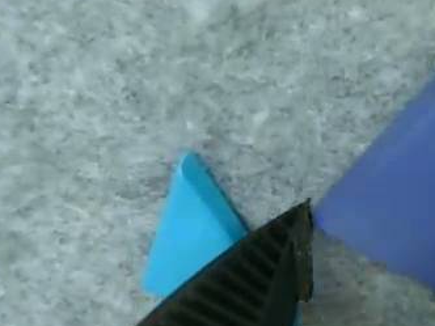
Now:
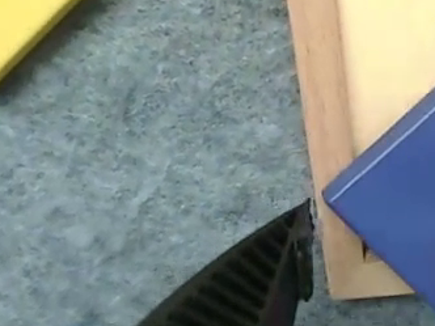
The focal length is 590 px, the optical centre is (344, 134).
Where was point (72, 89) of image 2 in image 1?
out of view
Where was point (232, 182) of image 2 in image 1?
out of view
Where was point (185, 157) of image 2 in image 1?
out of view
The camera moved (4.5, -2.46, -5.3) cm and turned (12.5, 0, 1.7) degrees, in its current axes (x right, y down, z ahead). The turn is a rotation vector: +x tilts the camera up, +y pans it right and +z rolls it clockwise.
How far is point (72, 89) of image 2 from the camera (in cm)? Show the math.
Match in image 1: out of view, so can't triangulate
Depth by eye ≈ 13.8 cm
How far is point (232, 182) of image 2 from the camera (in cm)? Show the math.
Match in image 1: out of view, so can't triangulate
Depth by eye ≈ 14.7 cm
